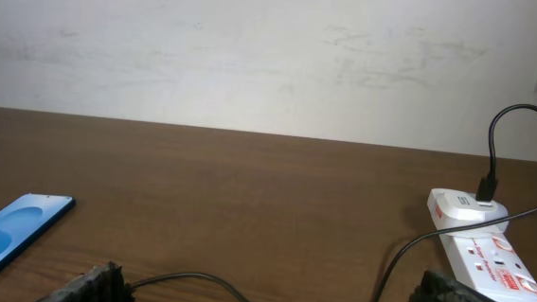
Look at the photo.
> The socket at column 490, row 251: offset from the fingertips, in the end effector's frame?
right by 22.5 centimetres, then down by 13.9 centimetres, then forward by 18.4 centimetres
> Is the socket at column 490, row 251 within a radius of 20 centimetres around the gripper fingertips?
nope
